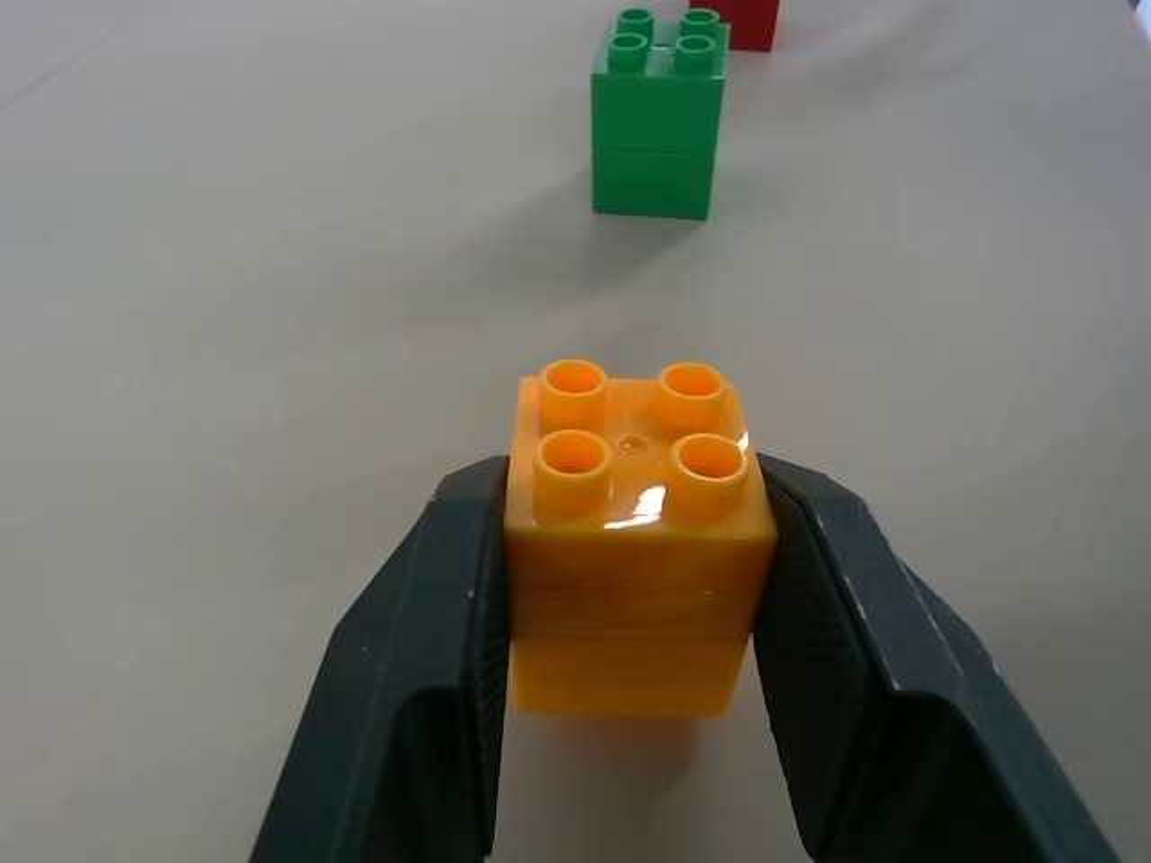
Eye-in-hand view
Please, the length of the orange cube (centimeters)? No need to be exact. Write numbers in words.
Five centimetres.
Is the orange cube more than 7 centimetres wide, edge to edge? (yes/no)
No.
